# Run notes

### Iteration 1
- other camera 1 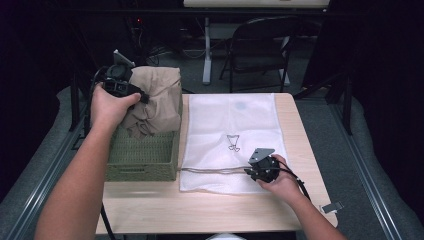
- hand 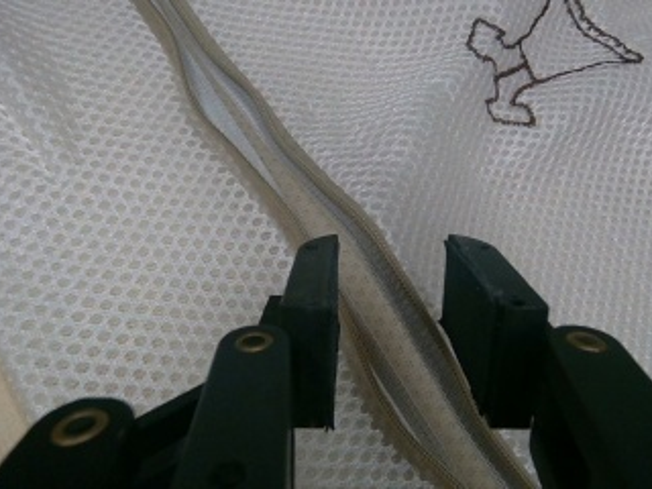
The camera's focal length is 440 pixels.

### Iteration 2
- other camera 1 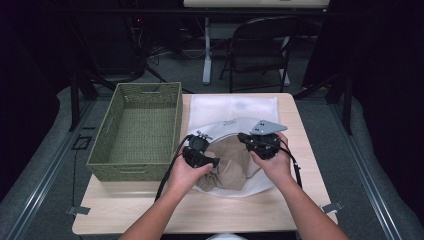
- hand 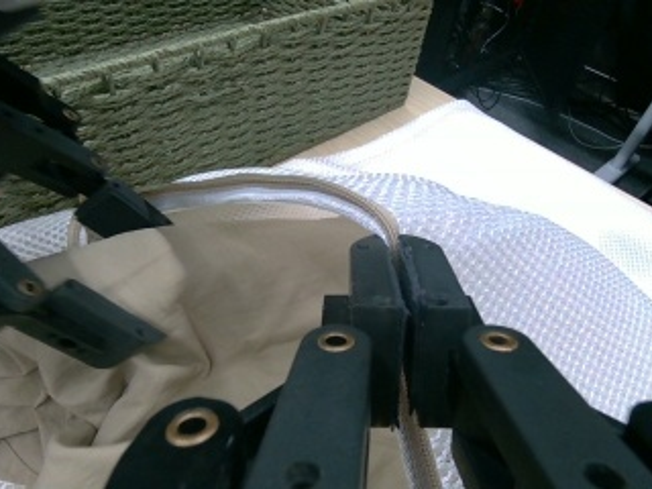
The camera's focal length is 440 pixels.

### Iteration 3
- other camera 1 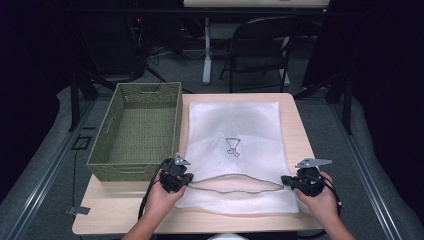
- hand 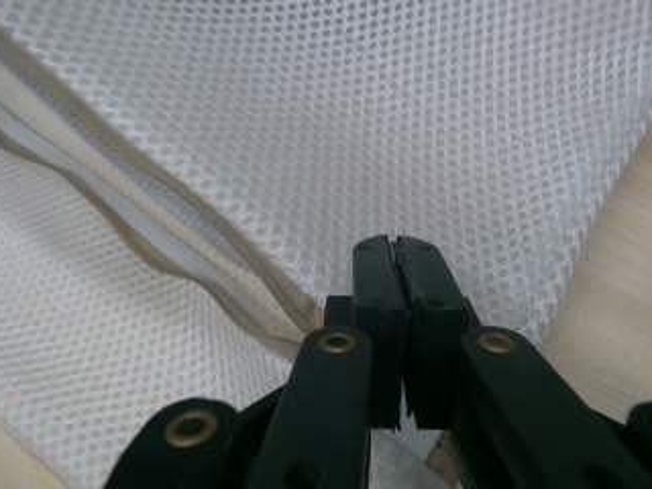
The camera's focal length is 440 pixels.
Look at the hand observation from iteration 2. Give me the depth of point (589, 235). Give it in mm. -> 346 mm
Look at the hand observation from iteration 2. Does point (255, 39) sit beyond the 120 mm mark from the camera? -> yes
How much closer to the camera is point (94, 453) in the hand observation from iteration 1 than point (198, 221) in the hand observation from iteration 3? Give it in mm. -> 114 mm
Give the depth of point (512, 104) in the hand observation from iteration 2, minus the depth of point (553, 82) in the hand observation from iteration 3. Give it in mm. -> 1611 mm
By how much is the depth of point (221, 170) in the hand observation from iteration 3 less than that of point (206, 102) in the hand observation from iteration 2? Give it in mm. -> 123 mm
